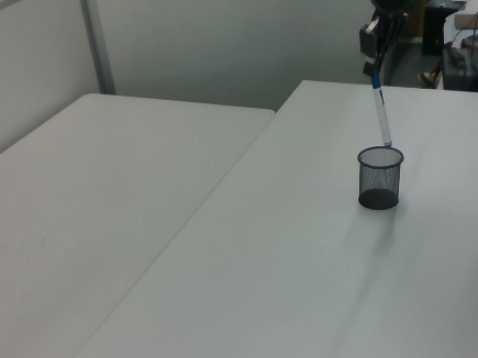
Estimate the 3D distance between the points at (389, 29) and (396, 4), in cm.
4.7
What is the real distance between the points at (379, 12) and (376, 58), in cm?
9.0
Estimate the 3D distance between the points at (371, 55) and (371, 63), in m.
0.030
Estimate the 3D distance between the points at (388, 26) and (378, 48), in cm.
4.2
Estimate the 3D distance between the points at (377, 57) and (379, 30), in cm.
5.5
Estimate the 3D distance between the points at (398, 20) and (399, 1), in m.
0.056
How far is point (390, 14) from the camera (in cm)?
111.3
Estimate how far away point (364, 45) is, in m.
1.132
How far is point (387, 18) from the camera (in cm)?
110.9
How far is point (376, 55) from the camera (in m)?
1.158
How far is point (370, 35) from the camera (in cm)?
110.0
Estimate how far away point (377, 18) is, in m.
1.105
